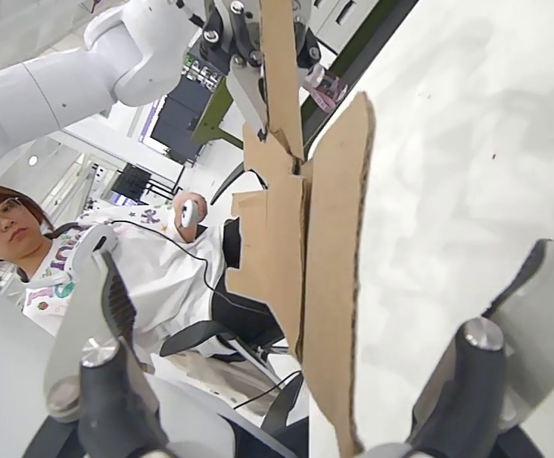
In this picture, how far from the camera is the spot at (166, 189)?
4.995 m.
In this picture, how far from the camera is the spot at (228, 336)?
0.783 m.
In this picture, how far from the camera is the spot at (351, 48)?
1.112 m.
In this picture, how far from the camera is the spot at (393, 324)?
0.312 m.
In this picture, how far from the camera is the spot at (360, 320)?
0.361 m.
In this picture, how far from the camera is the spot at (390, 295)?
0.332 m.
